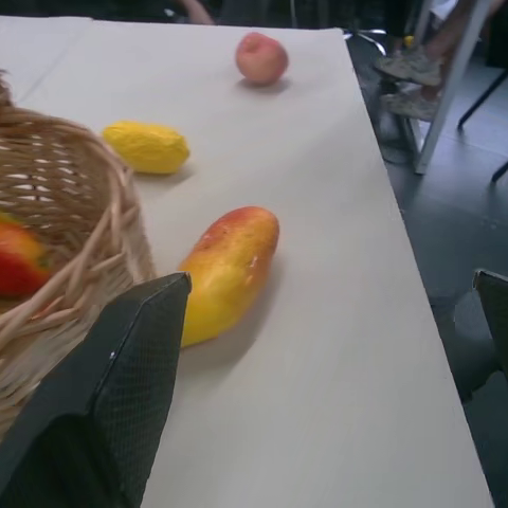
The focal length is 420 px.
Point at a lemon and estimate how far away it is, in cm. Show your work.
Pixel: (155, 148)
Endpoints: (142, 172), (148, 124)
Size in pixels = √((148 − 142)² + (172 − 124)²) = 48 px
Physical size ≈ 4.3 cm
Distance from the camera = focal length × physical size ÷ size in pixels = 420 × 4.3 ÷ 48 = 37.6 cm
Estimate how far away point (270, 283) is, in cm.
30.5
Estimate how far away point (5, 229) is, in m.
0.246
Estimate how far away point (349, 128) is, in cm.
47.7
